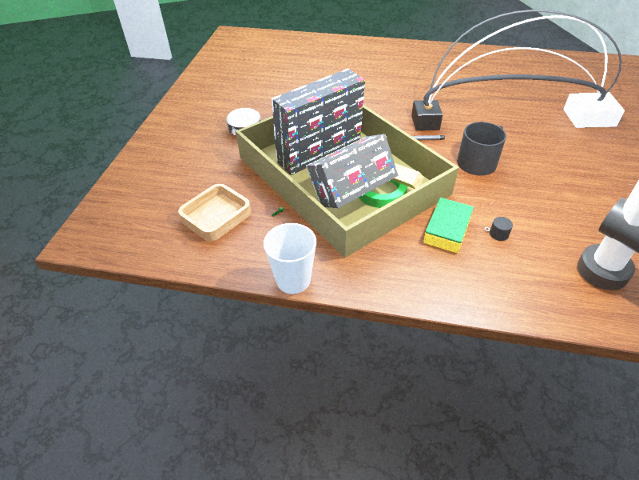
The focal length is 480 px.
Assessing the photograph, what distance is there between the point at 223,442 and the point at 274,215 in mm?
860

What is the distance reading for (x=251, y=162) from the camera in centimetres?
111.2

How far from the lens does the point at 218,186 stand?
1045mm

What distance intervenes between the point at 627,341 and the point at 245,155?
0.835 metres

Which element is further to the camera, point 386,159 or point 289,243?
point 386,159

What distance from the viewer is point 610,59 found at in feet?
4.779

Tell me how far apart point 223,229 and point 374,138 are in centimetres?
35.1

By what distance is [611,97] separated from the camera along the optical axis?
1222 mm

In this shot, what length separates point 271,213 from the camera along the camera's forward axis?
1023mm

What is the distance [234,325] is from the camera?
1792mm

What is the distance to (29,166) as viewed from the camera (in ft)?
8.072

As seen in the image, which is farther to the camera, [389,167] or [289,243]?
[389,167]

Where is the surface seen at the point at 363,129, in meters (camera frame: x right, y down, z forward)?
(0.110, -0.275, 1.200)

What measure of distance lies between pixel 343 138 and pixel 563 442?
115.6 centimetres

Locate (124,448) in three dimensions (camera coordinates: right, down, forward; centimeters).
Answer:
(-60.3, 64.2, 149.2)

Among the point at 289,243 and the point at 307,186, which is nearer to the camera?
the point at 289,243

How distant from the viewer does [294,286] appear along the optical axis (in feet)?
2.813
